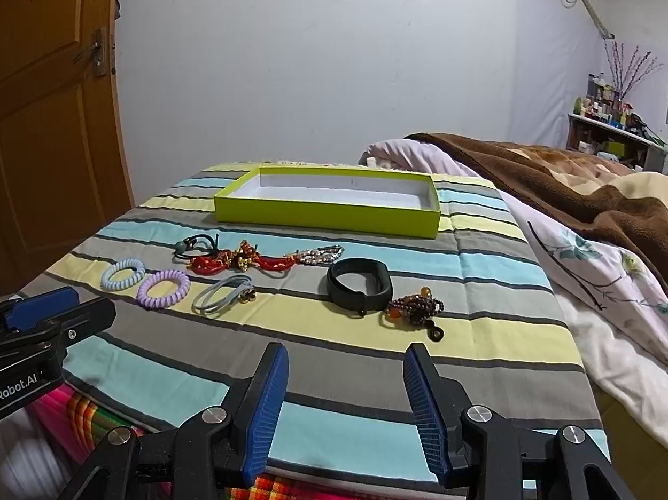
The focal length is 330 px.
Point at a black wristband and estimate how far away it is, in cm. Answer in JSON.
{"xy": [347, 298], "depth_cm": 25.6}
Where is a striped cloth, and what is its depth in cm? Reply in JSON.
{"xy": [347, 437], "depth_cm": 16.2}
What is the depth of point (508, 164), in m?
0.709
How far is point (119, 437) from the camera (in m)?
0.061
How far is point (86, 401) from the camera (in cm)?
16.2
